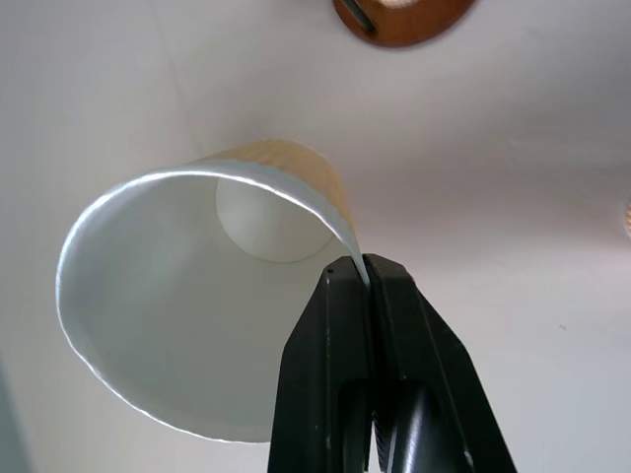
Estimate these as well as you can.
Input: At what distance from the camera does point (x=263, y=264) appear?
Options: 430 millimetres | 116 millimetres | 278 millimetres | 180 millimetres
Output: 180 millimetres
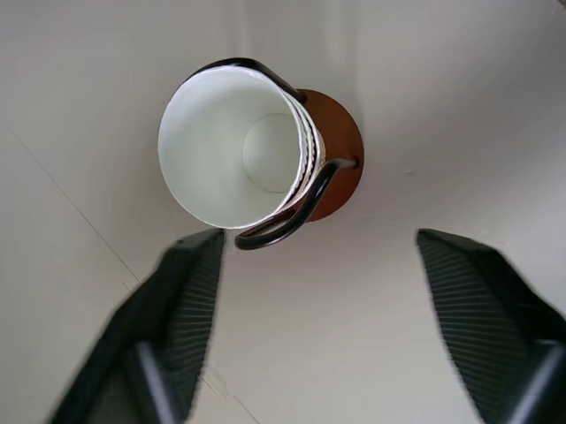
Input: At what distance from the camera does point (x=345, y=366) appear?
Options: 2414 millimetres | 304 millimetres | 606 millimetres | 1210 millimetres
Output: 304 millimetres
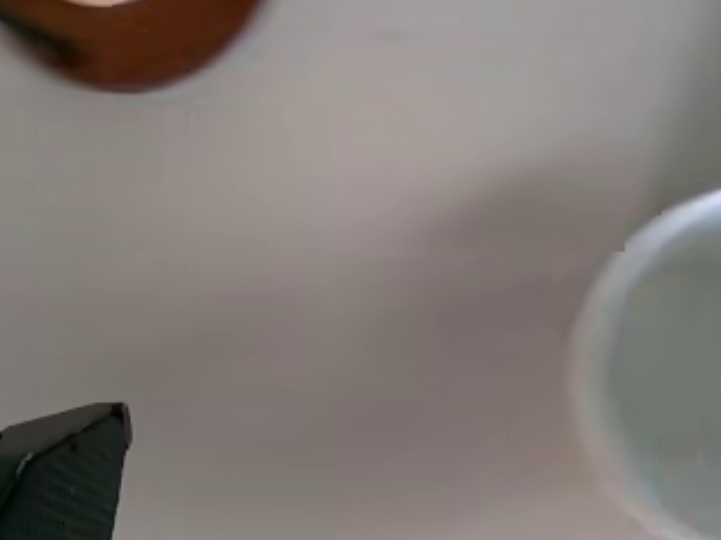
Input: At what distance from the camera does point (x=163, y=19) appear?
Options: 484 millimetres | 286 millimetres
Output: 286 millimetres
